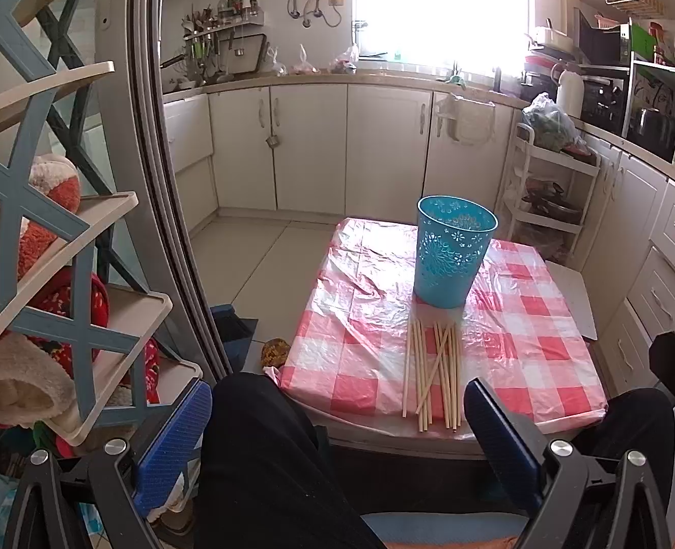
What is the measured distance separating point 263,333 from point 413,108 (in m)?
1.11

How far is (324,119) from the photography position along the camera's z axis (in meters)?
1.32

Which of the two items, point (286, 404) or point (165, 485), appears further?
point (286, 404)

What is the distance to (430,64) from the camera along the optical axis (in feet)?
4.96

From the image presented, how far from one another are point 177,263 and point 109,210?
233 mm

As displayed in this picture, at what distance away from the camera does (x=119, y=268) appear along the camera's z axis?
0.39 m

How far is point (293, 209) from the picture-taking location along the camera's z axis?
1644 mm

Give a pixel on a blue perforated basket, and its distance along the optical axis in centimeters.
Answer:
[455,250], 43.8 centimeters

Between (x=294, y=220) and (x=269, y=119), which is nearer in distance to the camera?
(x=269, y=119)

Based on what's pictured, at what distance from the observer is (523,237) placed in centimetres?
123.2

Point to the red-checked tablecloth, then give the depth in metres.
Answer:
(354, 339), 0.452 metres

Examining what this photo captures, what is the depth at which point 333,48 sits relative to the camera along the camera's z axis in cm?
151.2

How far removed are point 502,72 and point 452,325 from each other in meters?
1.76

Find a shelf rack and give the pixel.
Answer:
[48, 288]

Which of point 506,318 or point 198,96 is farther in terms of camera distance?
point 198,96

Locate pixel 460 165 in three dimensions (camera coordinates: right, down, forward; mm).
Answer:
(561, -502, 1300)

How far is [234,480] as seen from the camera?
227mm

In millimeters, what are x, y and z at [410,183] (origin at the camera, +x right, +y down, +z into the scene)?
(345, -432, 1417)

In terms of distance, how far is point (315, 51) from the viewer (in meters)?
1.54

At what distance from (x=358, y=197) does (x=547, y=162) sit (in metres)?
0.95
